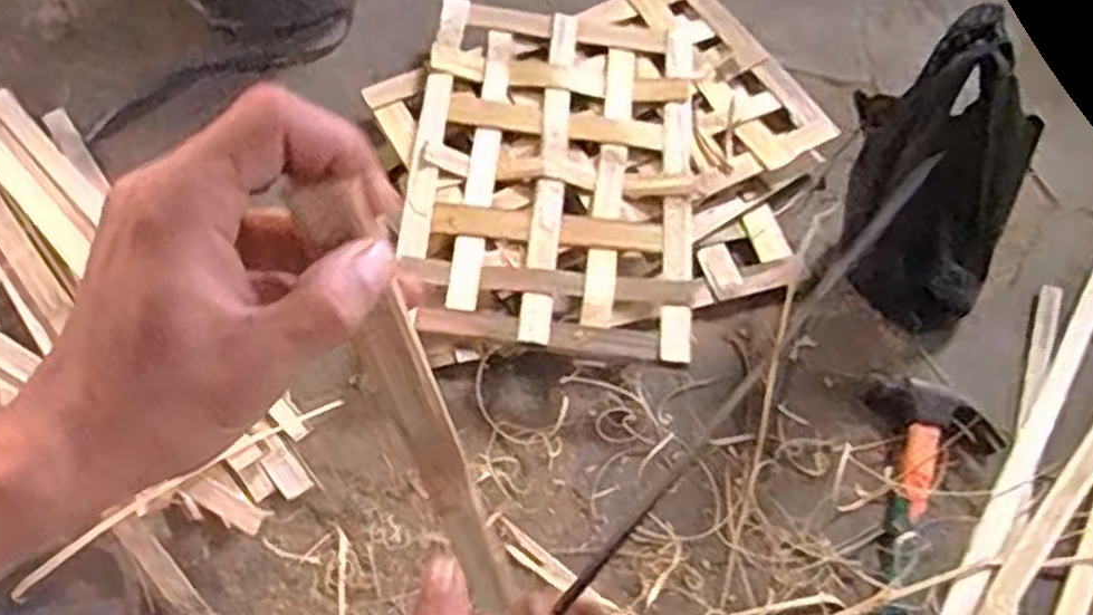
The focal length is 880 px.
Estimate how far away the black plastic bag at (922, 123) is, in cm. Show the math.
Edge pixels: (997, 2), (878, 313)
True size: about 24.4 cm
Apparent size = sqrt((997 - 878)^2 + (313 - 2)^2) = 333 px
Distance from the camera = focal length * true size / apparent size = 880 * 24.4 / 333 = 64.5 cm
